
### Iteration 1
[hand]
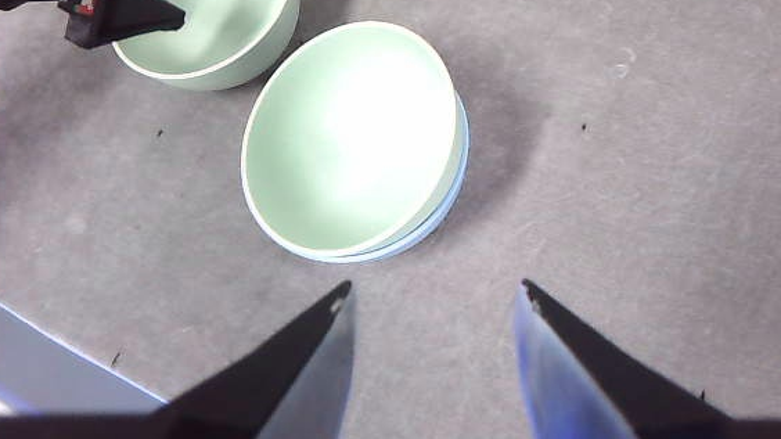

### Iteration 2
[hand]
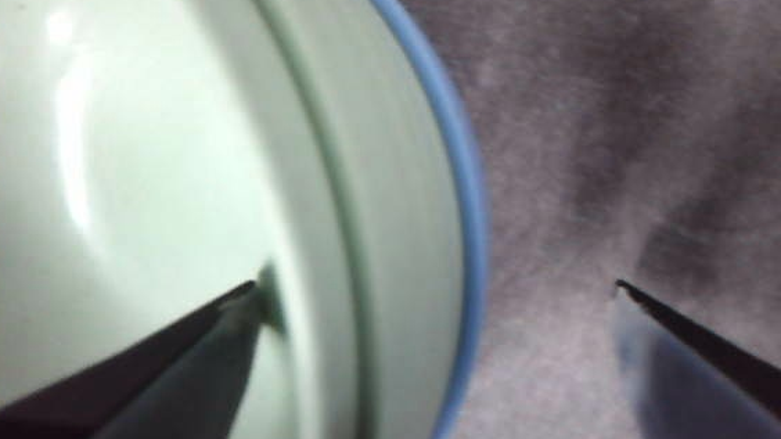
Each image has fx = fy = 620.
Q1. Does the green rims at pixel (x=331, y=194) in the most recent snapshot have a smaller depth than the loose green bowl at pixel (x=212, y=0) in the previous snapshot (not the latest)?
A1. yes

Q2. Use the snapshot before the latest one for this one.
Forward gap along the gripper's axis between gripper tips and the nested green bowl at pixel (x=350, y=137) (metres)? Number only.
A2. 0.28

